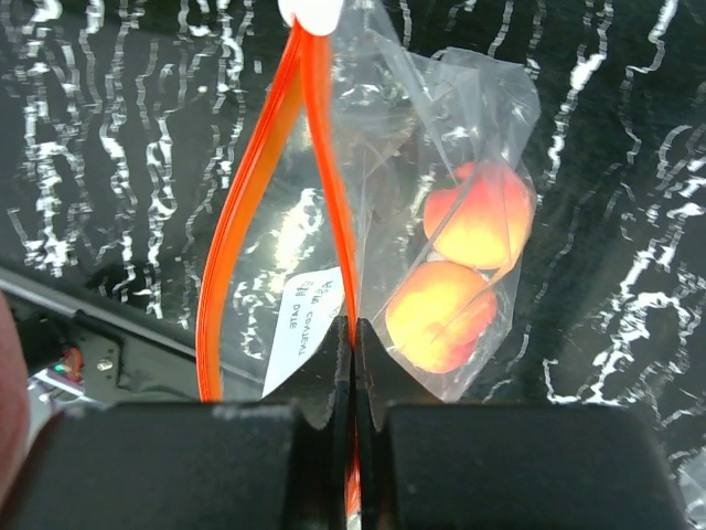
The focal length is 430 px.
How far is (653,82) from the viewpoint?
1.030ft

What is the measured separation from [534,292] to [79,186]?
476 millimetres

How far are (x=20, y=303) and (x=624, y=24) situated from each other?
27.20 inches

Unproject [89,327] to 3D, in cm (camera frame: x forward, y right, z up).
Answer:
(51.6, -32.2, -6.9)

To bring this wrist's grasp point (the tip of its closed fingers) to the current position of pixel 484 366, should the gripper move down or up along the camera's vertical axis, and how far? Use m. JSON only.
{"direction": "down", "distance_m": 0.074}

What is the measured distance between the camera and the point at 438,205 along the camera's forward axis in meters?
0.36

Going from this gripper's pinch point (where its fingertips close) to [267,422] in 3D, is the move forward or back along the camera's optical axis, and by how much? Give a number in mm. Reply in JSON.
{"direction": "back", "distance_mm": 116}

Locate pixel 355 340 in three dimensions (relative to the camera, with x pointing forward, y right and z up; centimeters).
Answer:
(12.2, 0.0, -2.0)

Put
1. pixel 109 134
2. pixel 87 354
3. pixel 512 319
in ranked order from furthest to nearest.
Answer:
1. pixel 87 354
2. pixel 109 134
3. pixel 512 319

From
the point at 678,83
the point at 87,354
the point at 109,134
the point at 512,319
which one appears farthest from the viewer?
the point at 87,354

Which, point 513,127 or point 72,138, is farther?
point 72,138

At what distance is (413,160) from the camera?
362 millimetres

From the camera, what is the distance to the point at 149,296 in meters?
0.49

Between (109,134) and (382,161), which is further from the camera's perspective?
(109,134)

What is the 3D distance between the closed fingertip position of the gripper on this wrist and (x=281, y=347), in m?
0.33

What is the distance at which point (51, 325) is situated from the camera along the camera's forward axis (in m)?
0.52

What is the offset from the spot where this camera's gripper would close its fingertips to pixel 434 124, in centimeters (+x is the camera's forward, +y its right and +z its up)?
(20.6, 6.5, 13.9)

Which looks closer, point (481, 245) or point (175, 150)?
point (481, 245)

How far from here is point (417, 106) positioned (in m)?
0.35

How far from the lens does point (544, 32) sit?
0.32m

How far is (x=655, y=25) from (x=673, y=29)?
0.01m

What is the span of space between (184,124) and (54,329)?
12.33 inches

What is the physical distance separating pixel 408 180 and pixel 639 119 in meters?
0.18

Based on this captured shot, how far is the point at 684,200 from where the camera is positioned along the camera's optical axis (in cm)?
33.4

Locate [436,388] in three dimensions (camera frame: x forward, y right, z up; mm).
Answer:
(428, 78, -117)

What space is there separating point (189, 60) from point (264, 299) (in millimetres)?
237

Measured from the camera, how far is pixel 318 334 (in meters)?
0.45
